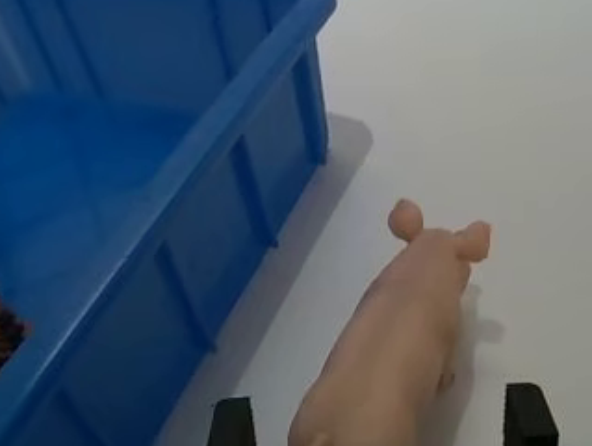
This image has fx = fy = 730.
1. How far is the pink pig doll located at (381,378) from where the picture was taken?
About 6.9in from the camera.
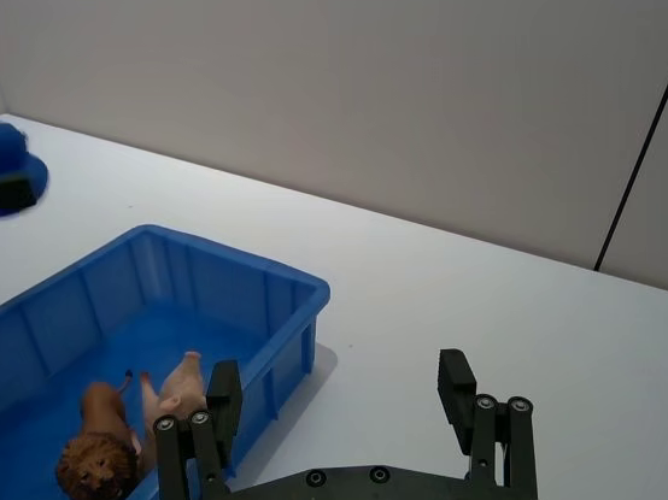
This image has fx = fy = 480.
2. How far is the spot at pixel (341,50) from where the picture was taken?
About 19.4in from the camera.
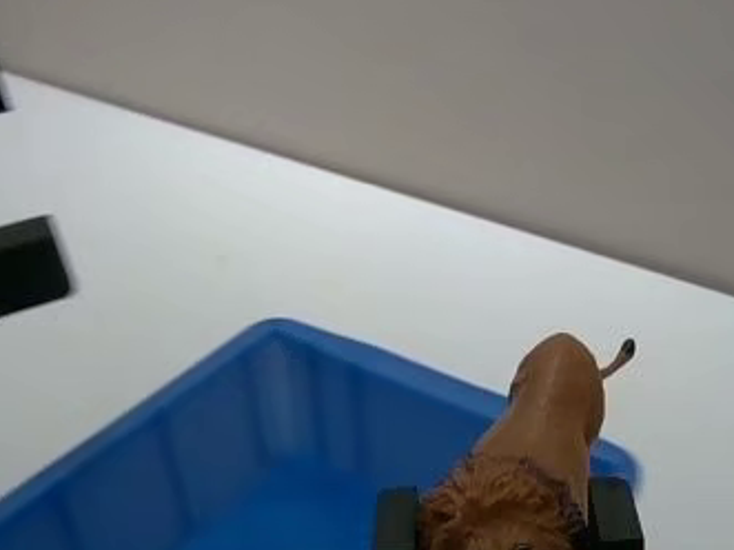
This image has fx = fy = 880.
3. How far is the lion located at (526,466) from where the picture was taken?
About 6.4in from the camera.
